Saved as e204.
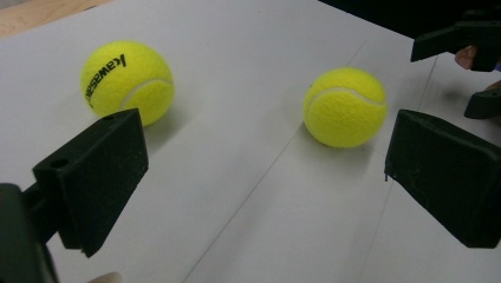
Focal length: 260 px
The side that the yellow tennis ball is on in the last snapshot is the right.
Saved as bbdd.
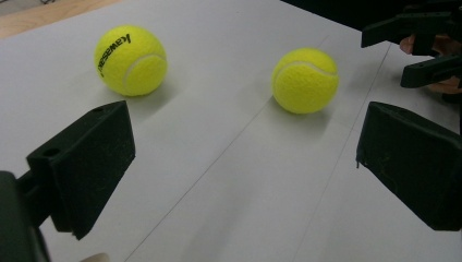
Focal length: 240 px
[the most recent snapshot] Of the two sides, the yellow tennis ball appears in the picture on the left.
